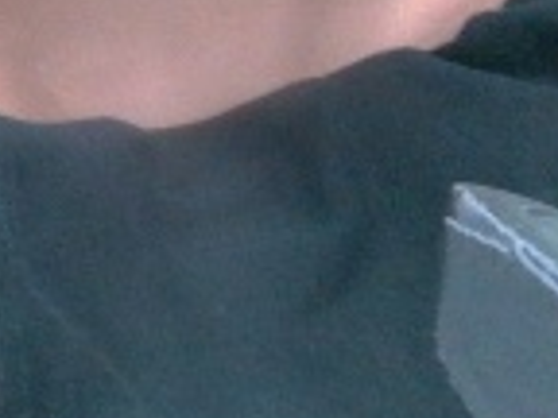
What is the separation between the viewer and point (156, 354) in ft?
0.582

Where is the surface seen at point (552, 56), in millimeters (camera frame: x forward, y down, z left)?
(255, -43, -75)

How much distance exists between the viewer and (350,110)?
241 mm

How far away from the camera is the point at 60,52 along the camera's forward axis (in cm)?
24.3

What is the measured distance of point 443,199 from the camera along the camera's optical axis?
0.733 ft

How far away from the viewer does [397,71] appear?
0.835ft

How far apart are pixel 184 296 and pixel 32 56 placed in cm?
9.6

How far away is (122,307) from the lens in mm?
180

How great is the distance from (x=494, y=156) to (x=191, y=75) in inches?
3.61

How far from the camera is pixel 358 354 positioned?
194 mm

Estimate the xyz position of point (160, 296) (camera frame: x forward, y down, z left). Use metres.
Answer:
(0.189, 0.020, 0.027)

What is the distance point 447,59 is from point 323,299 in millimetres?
100

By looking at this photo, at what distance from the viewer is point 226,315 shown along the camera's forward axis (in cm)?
19.2

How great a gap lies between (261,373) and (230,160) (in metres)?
0.072

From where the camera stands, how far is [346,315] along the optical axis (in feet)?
0.656

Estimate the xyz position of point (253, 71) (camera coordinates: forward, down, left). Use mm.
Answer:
(269, -44, 9)

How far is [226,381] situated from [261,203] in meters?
0.056

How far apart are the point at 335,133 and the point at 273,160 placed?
0.059 ft
